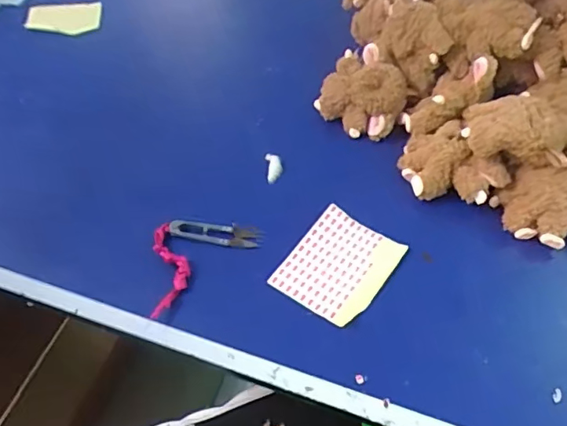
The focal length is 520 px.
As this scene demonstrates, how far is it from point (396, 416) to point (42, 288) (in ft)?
1.212

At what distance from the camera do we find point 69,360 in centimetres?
81.4

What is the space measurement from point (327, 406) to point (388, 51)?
456 mm

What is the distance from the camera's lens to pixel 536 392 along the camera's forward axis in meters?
0.466

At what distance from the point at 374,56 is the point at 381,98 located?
65mm

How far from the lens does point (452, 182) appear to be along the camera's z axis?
589 millimetres

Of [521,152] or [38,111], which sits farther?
[38,111]

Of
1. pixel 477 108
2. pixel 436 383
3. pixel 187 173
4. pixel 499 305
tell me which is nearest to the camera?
pixel 436 383

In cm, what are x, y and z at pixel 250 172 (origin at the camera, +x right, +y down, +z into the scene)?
(-6.2, -7.6, 98.1)

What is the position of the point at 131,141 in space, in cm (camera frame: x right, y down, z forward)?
(-28.5, -13.4, 97.5)

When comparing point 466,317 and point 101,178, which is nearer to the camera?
point 466,317

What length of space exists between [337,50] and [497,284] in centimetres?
42.7

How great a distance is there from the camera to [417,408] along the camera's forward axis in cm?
45.9

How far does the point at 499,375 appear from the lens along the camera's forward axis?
1.560ft

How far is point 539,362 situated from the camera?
1.590 ft

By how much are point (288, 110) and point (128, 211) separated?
0.362m

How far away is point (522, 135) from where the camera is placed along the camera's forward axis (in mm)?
542

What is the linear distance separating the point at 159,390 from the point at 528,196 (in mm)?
622

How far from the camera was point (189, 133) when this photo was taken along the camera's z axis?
97.5 cm

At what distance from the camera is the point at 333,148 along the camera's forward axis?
75.6cm

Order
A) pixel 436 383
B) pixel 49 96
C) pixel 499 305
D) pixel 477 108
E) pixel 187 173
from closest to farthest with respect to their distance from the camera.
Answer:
1. pixel 436 383
2. pixel 499 305
3. pixel 477 108
4. pixel 49 96
5. pixel 187 173

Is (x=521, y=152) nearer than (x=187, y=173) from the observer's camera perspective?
Yes

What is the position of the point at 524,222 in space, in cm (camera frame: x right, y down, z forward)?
(25.9, 1.1, 55.7)
